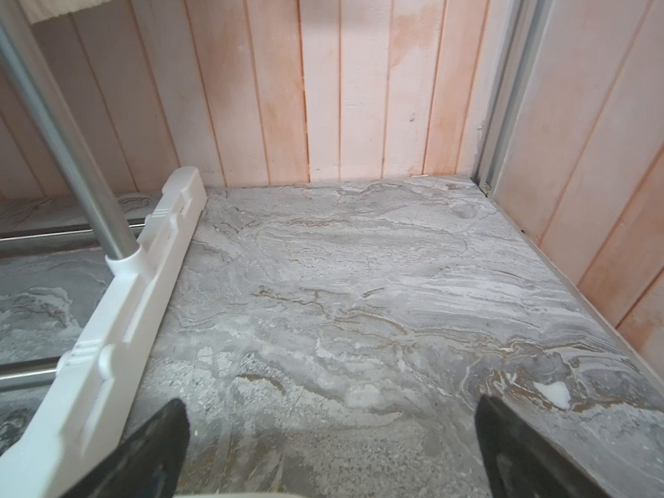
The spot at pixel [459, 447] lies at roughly 186 millimetres from the camera.
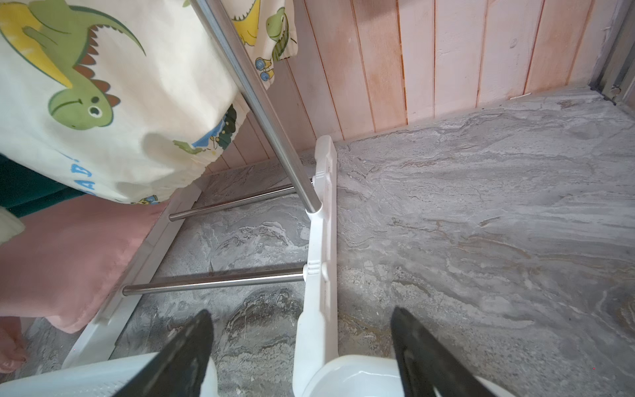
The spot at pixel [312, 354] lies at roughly 209 millimetres from the camera.
